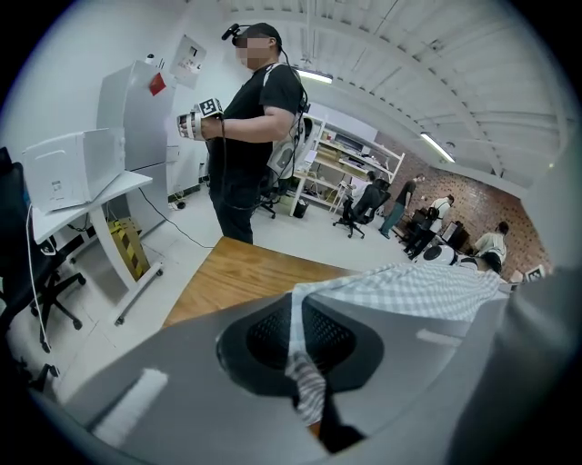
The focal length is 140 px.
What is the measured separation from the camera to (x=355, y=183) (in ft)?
7.743

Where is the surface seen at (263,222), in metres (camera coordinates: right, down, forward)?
(-0.360, -0.067, 1.672)

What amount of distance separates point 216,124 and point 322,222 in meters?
2.030

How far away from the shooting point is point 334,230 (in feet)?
7.050

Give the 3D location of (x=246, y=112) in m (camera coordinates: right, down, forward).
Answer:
(-0.180, -0.456, 0.436)

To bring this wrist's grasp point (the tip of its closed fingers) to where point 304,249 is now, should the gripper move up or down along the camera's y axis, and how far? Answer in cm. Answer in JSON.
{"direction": "down", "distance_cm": 18.9}

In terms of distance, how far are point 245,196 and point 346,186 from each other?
2.236 meters

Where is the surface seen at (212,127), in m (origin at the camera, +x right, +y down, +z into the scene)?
(-0.269, -0.336, 0.365)

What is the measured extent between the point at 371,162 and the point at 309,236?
2.173 m

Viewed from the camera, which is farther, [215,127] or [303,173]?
[303,173]

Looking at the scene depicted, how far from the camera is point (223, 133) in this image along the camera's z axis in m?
0.384

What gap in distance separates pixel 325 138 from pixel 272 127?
8.040 feet

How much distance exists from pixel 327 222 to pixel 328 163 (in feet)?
3.673

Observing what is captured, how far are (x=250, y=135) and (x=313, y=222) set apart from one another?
70.64 inches

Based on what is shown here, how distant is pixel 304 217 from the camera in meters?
2.145

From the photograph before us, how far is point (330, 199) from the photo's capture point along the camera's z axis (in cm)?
274.4

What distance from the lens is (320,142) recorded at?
7.634ft

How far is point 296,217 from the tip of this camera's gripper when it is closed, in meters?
1.970

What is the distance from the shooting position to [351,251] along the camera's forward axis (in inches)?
71.49

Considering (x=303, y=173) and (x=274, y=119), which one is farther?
(x=303, y=173)

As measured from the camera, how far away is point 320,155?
2.428 meters

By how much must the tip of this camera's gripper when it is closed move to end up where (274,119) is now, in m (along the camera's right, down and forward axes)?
(-0.070, -0.419, 0.284)

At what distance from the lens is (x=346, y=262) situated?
157.4cm
